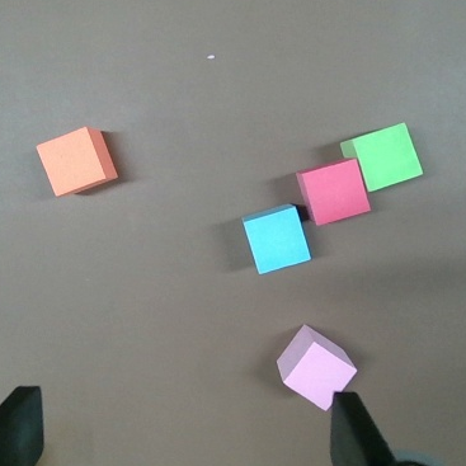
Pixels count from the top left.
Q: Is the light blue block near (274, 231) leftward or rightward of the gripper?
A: Right
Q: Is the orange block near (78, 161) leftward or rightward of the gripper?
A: Left
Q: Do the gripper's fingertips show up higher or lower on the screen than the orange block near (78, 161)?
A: Lower
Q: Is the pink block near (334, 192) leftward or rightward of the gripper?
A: Right
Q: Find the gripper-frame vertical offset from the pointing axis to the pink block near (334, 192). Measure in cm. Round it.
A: Up 7 centimeters
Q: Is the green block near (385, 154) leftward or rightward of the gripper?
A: Right
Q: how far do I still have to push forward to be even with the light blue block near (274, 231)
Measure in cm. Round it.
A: 38 centimeters
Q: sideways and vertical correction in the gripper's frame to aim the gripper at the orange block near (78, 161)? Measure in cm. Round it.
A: Left 14 centimeters, then up 10 centimeters
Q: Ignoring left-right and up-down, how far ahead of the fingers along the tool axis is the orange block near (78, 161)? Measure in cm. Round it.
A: 38 centimeters
